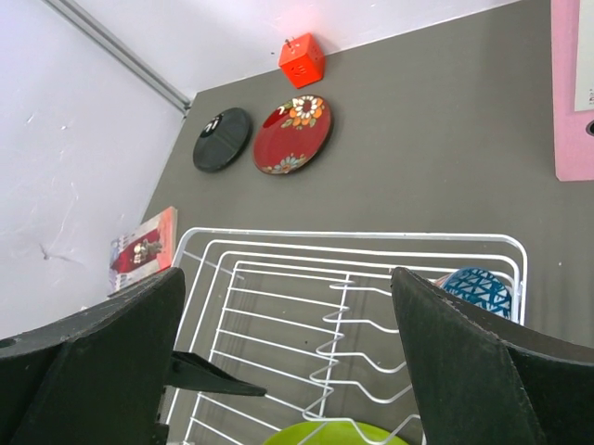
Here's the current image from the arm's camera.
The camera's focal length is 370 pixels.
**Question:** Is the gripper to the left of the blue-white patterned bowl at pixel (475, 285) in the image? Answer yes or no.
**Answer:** Yes

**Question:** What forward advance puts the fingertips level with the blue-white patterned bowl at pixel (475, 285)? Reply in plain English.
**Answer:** Approximately 8.1 centimeters.

